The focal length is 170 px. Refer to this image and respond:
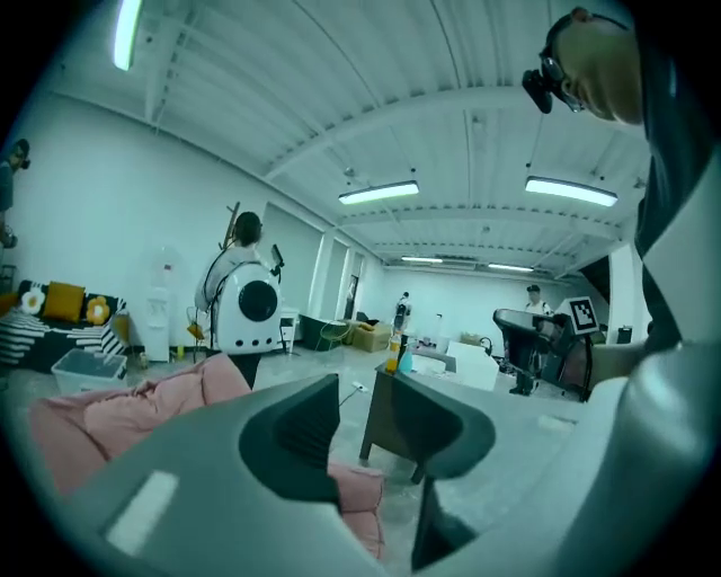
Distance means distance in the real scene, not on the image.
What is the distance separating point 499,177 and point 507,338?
95.58 inches

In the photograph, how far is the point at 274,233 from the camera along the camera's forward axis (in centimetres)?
275.7

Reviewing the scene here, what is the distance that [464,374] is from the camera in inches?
79.25

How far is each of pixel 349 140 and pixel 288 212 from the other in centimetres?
185.4

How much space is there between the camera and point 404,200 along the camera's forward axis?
261.2 centimetres

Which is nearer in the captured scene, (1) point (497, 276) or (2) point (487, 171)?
(2) point (487, 171)

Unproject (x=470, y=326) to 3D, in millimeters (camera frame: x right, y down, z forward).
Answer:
(3261, 1049, 4635)

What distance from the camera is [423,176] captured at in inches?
77.16

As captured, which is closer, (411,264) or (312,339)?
(312,339)

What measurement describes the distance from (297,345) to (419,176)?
3.57 meters

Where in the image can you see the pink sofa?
(135, 394)

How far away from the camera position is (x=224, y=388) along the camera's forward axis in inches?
16.56

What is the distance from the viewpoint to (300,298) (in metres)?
3.46

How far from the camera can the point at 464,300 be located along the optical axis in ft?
15.73

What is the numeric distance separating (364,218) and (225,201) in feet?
8.35

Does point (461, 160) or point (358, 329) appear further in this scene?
point (358, 329)

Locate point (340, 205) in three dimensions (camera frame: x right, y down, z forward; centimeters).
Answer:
(-45.0, -172.8, 316.5)

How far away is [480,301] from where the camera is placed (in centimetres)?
454.1
